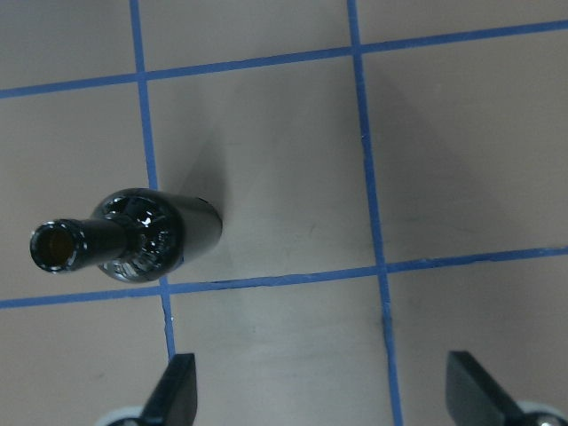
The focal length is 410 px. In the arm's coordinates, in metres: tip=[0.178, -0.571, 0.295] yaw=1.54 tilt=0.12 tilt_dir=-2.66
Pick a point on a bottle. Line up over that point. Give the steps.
Bottle: pixel (140, 232)
Going straight down, the gripper lands at: (314, 266)
Offset right in the picture ≈ -0.119 m
Offset up in the picture ≈ 0.046 m
Picture right, in the arm's axes = (cos(yaw), sin(yaw)) = (cos(1.54), sin(1.54)) = (0.031, 1.000)
Picture up, in the arm's axes = (-sin(yaw), cos(yaw)) = (-1.000, 0.031)
Move = offset right * picture right + offset up * picture up = -0.119 * (0.031, 1.000) + 0.046 * (-1.000, 0.031) = (-0.050, -0.118) m
New position = tip + move = (0.178, -0.571) + (-0.050, -0.118) = (0.128, -0.689) m
Length of the move = sqrt((-0.050)^2 + (-0.118)^2) = 0.128 m
Already lined up (within 0.02 m)? 0.128 >= 0.02, so no
